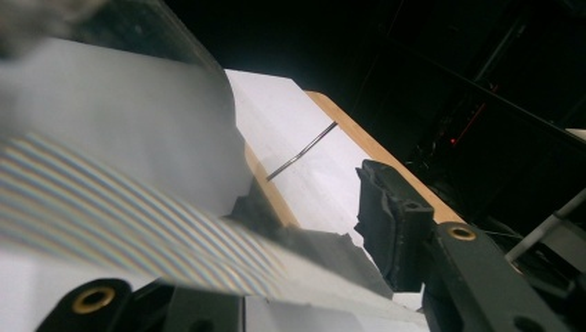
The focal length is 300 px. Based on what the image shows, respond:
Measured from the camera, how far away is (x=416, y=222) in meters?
0.07

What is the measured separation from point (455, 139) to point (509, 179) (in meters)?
0.53

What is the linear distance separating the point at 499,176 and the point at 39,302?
176.3cm

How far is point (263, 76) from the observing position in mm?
604

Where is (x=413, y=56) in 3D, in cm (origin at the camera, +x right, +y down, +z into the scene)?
(49.6, -44.8, 122.1)

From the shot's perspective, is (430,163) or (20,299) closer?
(20,299)

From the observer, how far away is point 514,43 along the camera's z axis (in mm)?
1633

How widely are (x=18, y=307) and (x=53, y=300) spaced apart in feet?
0.05

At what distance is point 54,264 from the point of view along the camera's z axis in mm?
191

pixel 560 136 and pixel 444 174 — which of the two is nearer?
pixel 560 136

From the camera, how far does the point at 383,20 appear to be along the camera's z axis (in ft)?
4.34

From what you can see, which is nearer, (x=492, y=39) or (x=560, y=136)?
(x=560, y=136)

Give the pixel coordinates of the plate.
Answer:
(125, 208)

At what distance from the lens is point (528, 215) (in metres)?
1.61

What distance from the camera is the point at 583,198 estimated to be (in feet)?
3.98

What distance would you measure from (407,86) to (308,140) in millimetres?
1255

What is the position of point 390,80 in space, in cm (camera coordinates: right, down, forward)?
(50.7, -43.9, 155.2)

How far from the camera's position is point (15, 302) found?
6.67 inches
